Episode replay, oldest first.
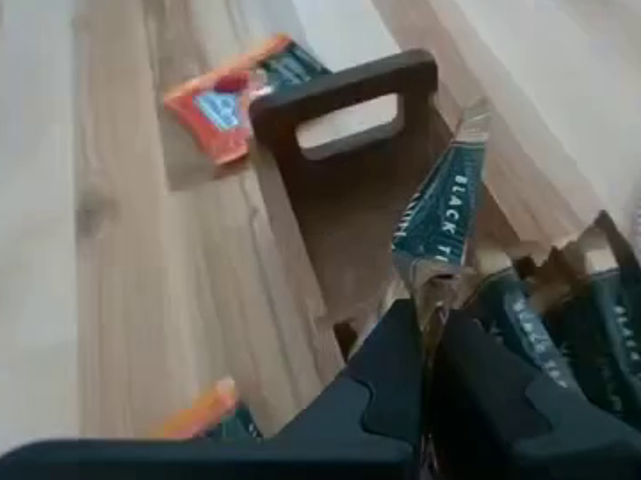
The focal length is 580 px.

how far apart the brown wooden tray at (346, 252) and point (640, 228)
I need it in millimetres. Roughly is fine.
114
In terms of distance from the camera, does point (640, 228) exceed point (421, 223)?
yep
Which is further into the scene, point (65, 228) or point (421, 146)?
point (65, 228)
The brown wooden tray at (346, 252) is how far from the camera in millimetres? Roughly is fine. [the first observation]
229
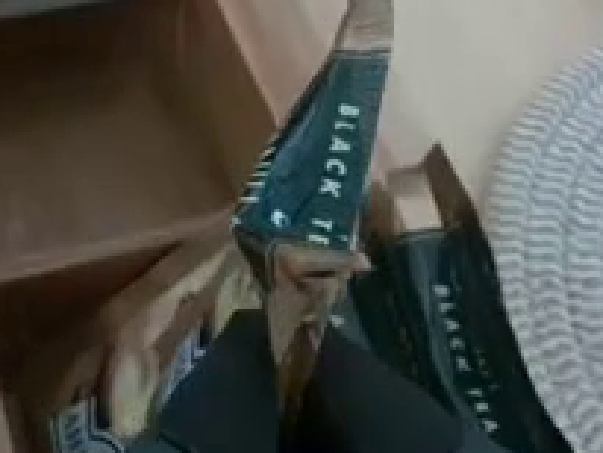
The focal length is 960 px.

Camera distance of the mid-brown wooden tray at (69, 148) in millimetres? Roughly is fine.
225
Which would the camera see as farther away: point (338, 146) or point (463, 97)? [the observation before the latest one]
point (463, 97)
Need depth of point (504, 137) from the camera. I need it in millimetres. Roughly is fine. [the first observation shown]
257
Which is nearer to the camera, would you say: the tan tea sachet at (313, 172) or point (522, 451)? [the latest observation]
tan tea sachet at (313, 172)
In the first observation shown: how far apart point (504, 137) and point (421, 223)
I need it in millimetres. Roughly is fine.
175
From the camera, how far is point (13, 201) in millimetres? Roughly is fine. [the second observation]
214
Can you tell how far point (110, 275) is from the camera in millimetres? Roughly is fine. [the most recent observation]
165
